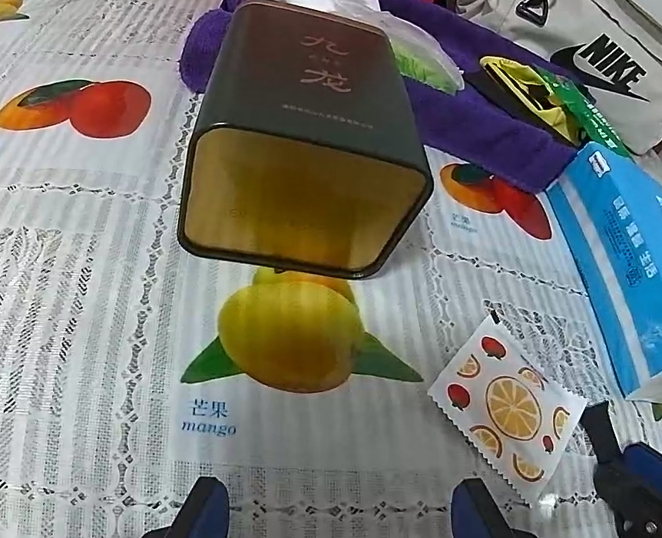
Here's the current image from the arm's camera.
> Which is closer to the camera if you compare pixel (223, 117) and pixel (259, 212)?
Pixel (223, 117) sits closer.
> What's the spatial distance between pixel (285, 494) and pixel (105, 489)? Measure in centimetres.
Best guess: 5.5 cm.
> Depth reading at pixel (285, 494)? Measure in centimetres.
13.0 cm or so.
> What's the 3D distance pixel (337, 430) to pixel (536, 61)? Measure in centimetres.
approx 44.6 cm
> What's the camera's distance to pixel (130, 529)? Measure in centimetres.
10.9 cm.
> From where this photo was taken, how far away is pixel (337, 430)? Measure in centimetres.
About 15.0 cm.
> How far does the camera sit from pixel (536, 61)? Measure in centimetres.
It's about 42.9 cm away.
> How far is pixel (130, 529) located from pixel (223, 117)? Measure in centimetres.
About 12.2 cm apart.
